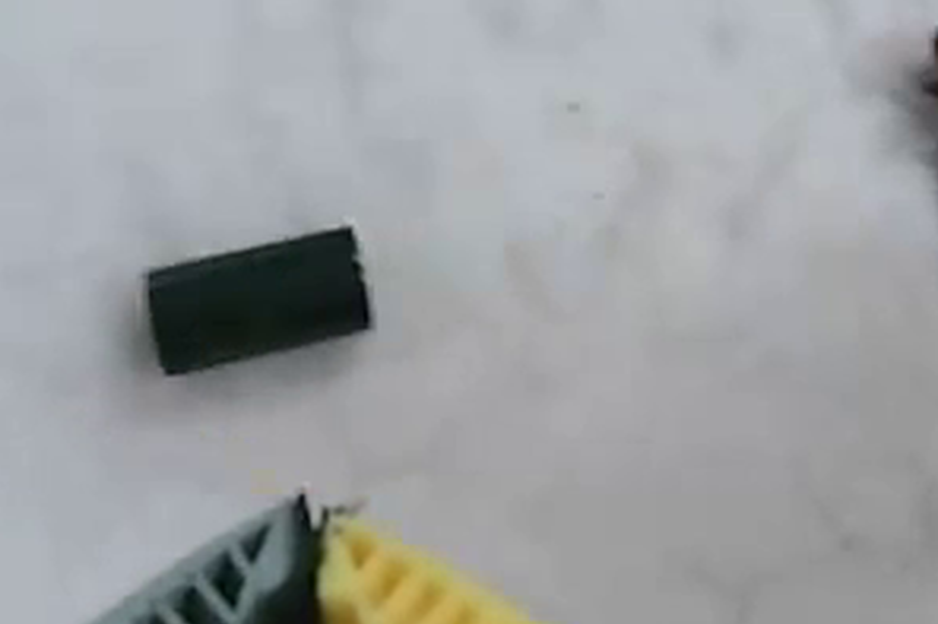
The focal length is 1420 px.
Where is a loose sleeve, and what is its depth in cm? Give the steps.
Pixel: (255, 302)
Opposite edges: (150, 326), (366, 276)
Size in the image = √((366 - 150)² + (326 - 276)²) = 222 px
Physical size ≈ 3.9 cm
Depth = focal length · physical size / size in the image = 1420 · 3.9 / 222 = 24.9 cm
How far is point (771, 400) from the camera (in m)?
0.255
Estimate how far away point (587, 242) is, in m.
0.264
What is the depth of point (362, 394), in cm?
25.8
